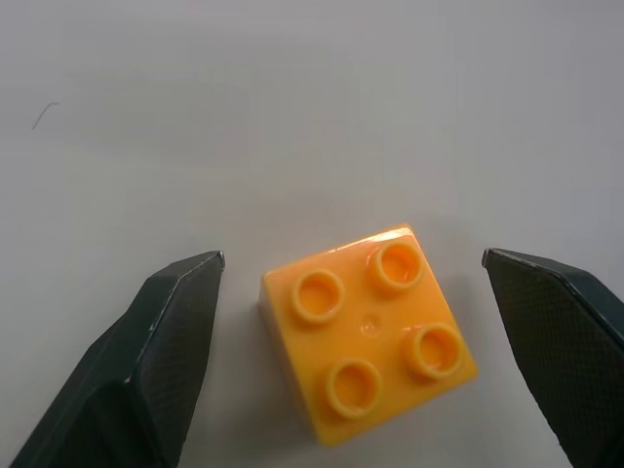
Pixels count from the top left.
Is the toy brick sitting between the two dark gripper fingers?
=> Yes
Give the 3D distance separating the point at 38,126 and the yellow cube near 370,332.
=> 0.11 m
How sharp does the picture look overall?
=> The picture looks a little soft and hazy, though the main shapes are still clear.
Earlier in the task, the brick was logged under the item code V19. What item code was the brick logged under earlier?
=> V19
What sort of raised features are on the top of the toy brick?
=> Four round, hollow studs
